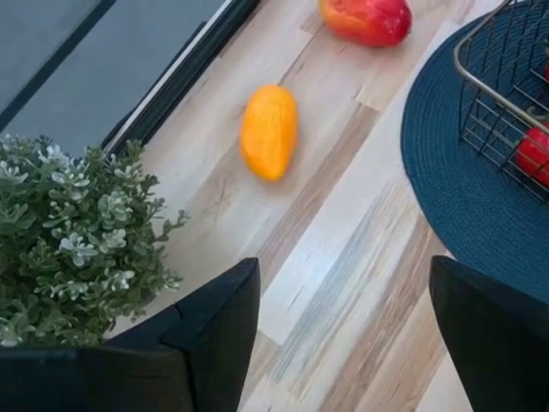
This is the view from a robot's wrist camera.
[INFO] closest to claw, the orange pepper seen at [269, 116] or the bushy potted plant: the bushy potted plant
